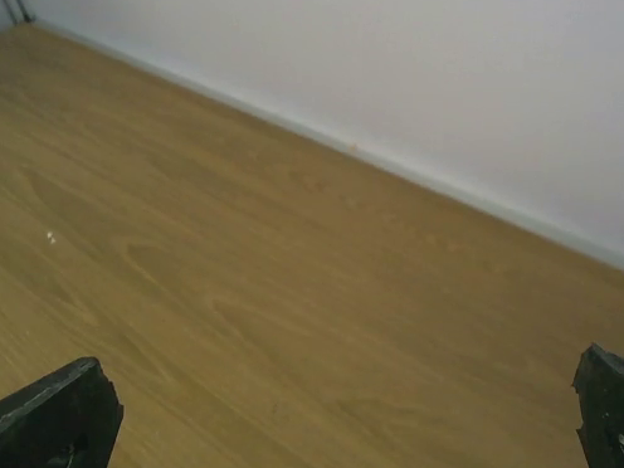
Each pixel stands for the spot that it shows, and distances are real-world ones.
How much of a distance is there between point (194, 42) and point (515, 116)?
1.355 ft

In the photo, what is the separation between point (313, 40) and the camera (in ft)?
1.653

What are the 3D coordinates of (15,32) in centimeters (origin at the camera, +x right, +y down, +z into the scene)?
(-46.6, -31.8, 78.6)

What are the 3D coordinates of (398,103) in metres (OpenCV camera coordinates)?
(0.088, -0.133, 0.494)

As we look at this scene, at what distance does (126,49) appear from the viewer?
73.8cm

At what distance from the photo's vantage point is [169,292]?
0.433 metres

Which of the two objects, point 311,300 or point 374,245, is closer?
point 311,300

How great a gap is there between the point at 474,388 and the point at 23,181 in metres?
0.494

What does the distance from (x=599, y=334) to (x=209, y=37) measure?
52.7 cm

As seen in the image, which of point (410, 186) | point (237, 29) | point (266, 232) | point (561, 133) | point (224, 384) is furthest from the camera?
point (237, 29)

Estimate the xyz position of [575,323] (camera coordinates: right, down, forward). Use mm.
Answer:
(215, 73, 389)

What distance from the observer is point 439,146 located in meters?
0.497

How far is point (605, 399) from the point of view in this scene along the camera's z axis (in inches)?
3.28

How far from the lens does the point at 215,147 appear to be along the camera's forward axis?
1.853 feet

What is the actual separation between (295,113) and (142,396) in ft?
1.207

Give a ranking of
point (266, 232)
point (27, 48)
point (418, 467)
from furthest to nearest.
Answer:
point (27, 48) > point (266, 232) > point (418, 467)

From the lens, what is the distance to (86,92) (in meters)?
0.657

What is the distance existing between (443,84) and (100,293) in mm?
358

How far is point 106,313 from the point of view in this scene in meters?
0.421

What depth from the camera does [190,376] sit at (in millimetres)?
379

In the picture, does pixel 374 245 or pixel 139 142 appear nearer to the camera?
pixel 374 245

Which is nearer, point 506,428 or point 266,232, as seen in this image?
point 506,428

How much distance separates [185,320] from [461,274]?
0.237 m
